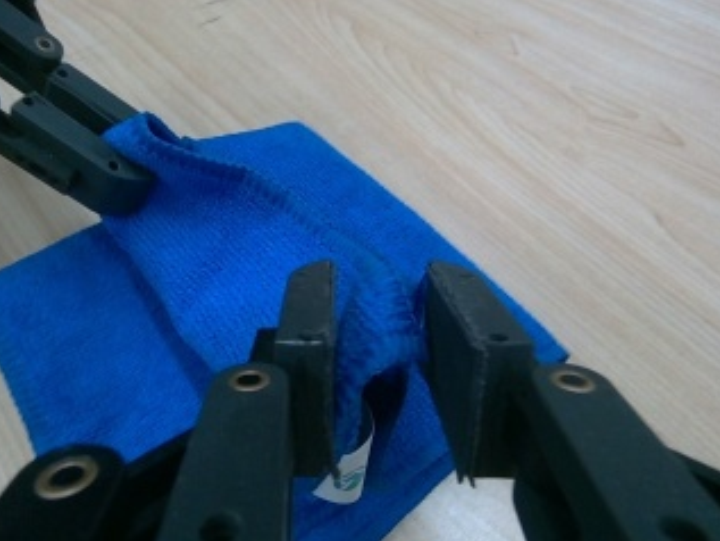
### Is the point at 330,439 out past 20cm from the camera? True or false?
False.

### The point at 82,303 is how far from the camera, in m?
Approximately 0.168m.

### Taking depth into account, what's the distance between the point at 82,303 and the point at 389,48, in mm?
The distance is about 216mm.

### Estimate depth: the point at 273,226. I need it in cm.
I'd estimate 12.9cm.

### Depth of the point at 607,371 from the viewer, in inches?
Maybe 6.8in.

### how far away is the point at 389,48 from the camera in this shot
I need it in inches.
Close to 11.3in.

